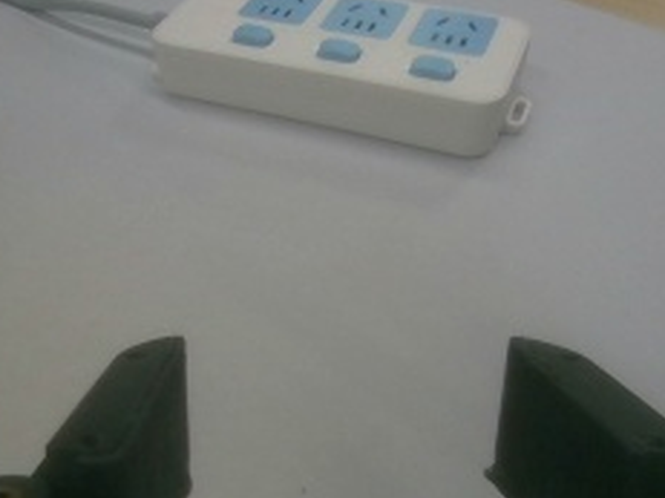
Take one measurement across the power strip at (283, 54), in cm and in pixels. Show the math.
Actual size ≈ 16.5 cm
Opposite edges: (153, 35), (515, 90)
Size in the image = √((515 - 153)² + (90 - 35)²) = 366 px
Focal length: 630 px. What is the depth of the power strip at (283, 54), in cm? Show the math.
Distance = focal length × actual size / size in the image = 630 × 16.5 / 366 = 28.4 cm
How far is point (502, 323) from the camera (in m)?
0.220
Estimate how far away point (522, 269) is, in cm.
23.4
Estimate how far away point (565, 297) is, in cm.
22.5
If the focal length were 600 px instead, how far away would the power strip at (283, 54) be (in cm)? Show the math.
Distance = focal length × actual size / size in the image = 600 × 16.5 / 366 = 27.0 cm
